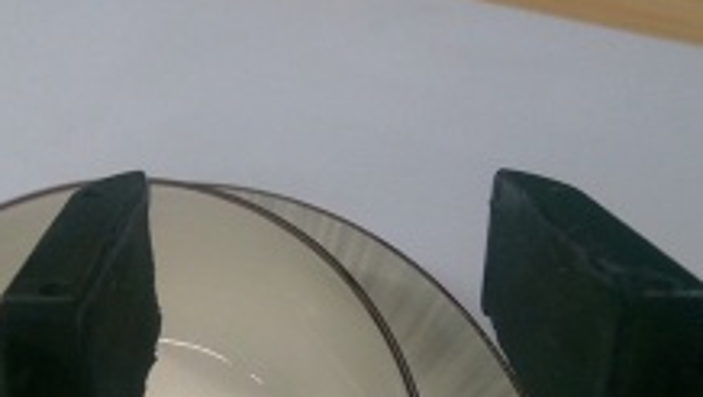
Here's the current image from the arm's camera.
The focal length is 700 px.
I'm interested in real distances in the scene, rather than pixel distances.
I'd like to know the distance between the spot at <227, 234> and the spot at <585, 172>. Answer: 13.6 centimetres.
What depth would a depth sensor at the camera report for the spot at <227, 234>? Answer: 14.2 centimetres.
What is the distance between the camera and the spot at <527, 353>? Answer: 9.3 centimetres.
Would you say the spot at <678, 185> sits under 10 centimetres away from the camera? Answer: No.
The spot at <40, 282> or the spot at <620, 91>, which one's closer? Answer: The spot at <40, 282>.
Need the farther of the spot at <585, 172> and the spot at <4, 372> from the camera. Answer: The spot at <585, 172>.
